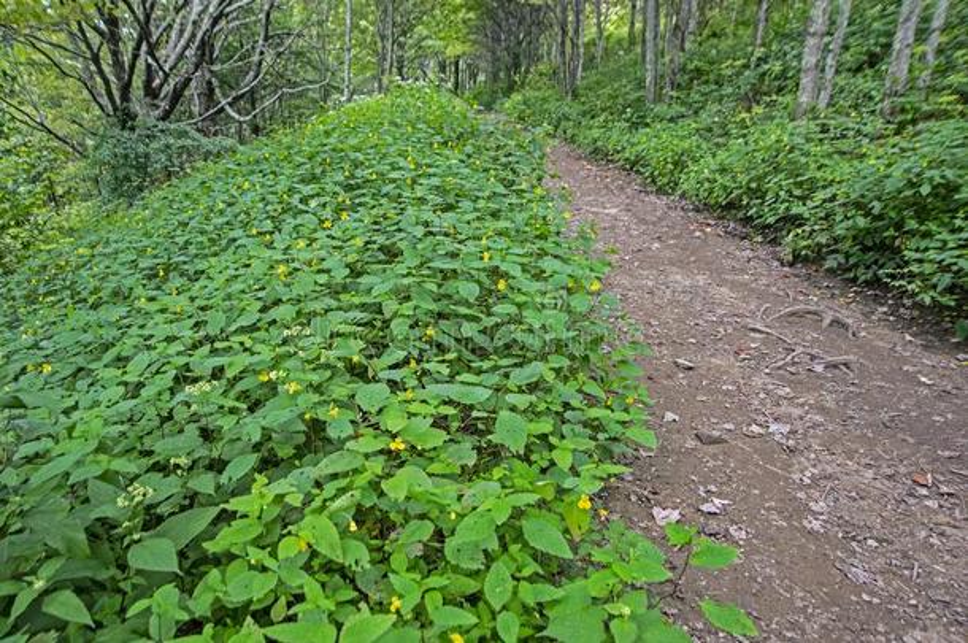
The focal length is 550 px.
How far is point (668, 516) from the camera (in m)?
2.971
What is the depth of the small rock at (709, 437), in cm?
366.2
